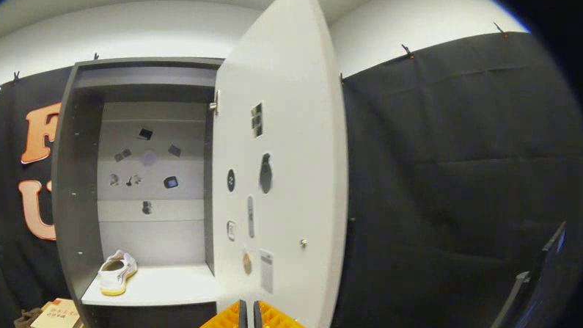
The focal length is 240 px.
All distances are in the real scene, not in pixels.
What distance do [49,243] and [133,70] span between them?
0.843 m

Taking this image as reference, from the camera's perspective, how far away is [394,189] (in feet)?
3.191

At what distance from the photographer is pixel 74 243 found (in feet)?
1.093

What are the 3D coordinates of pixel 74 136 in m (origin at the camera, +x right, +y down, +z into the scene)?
(-0.472, -0.102, 0.375)

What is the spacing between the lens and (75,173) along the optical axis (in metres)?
0.388

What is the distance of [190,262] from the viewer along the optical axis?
649mm

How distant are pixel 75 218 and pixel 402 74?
127.7cm

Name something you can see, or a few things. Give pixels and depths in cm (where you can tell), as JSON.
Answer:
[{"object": "dark stand", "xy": [517, 311]}, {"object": "yellowish sole", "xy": [114, 293], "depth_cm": 32.8}, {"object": "grey shoe cabinet", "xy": [77, 172], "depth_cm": 39.6}, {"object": "small knob", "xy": [303, 243]}]

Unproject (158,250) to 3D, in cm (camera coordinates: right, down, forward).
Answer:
(-40.2, 29.6, 60.7)

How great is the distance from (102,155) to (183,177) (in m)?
0.281

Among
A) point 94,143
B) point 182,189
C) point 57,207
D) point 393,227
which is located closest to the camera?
point 57,207

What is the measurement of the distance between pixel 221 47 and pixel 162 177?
0.828 metres

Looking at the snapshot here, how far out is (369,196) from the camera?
1.057 m

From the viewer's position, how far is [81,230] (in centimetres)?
38.7

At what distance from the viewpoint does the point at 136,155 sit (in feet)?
2.067

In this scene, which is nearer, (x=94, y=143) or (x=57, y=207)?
(x=57, y=207)

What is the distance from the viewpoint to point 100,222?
526 mm

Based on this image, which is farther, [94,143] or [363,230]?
[363,230]
